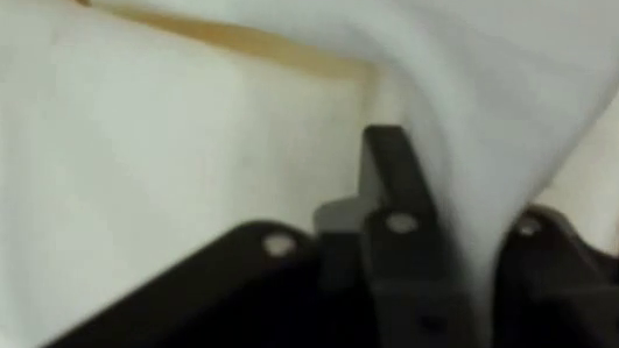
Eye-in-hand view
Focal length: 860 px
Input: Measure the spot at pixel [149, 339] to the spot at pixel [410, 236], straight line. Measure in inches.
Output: A string stretched from the spot at pixel [149, 339] to the spot at pixel [410, 236] would measure 1.7 inches.
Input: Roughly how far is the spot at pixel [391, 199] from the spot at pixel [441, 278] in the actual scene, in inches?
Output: As the crow flies, the spot at pixel [391, 199] to the spot at pixel [441, 278] is 1.1 inches.
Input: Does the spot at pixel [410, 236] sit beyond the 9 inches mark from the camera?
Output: No
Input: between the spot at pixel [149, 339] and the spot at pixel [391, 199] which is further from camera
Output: Given the spot at pixel [149, 339] and the spot at pixel [391, 199], the farther one from the lens is the spot at pixel [391, 199].
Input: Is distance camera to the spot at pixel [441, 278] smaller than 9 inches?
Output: Yes
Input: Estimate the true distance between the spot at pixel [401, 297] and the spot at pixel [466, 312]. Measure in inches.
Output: The spot at pixel [466, 312] lies at a distance from the spot at pixel [401, 297] of about 0.3 inches.
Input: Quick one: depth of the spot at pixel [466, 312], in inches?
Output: Measured from the camera, the spot at pixel [466, 312] is 4.0 inches away.
